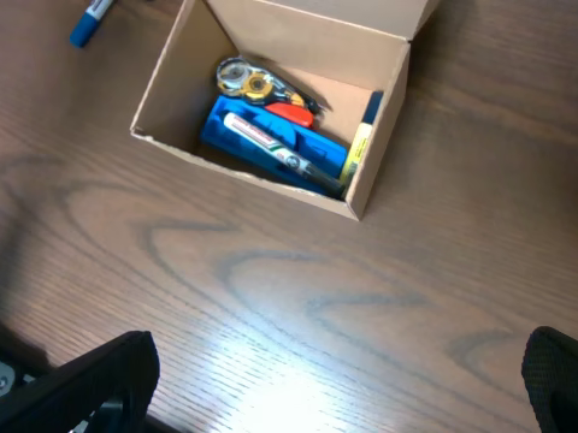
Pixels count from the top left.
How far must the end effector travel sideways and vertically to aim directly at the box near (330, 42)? left: 0.7 centimetres, up: 6.7 centimetres
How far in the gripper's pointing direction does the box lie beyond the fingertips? 29.9 centimetres
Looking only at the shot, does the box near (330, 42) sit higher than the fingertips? yes
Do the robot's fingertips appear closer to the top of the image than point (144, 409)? yes
